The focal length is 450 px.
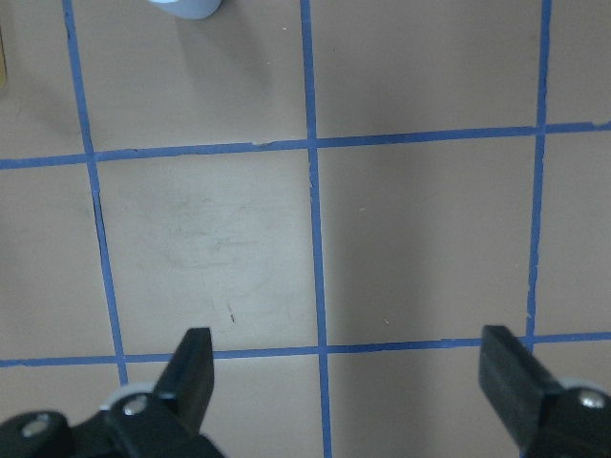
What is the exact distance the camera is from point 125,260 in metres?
0.503

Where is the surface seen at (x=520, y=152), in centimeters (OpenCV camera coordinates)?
(21.9, -8.0, 47.2)

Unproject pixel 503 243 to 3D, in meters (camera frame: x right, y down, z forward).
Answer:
(0.210, 0.018, 0.493)

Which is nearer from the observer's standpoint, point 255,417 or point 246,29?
point 246,29

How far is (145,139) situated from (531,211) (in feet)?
1.385

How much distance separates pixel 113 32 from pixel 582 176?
0.513m

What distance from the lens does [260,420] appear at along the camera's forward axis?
1.785 feet

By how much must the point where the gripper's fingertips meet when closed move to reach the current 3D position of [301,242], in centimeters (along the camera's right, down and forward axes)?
(-2.5, -2.2, 33.7)

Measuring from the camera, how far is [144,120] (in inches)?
18.52

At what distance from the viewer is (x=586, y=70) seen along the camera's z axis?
1.488 feet

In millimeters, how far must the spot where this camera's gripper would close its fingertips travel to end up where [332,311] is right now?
359

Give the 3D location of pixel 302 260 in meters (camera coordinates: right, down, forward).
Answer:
(-0.013, 0.037, 0.501)

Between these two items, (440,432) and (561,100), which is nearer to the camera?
(561,100)

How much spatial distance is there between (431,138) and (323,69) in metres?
0.134

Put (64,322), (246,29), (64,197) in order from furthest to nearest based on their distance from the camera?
(64,322) → (64,197) → (246,29)

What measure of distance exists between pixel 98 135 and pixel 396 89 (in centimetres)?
31.8

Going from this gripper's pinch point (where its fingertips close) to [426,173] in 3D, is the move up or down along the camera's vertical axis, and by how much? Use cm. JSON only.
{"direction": "up", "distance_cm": 9.7}

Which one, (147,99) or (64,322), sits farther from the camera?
(64,322)

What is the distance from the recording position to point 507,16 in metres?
0.444

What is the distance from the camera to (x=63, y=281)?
0.509 m

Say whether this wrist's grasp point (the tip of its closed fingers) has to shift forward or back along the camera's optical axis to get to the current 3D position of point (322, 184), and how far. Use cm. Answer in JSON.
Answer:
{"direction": "forward", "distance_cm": 32.3}

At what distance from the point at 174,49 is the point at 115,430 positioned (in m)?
0.438

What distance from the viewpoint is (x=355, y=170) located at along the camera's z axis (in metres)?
0.479

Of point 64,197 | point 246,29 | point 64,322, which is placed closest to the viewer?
point 246,29

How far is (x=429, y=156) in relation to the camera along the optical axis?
474 millimetres

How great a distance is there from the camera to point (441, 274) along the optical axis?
502mm

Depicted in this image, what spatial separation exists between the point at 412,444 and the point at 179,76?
0.504 metres
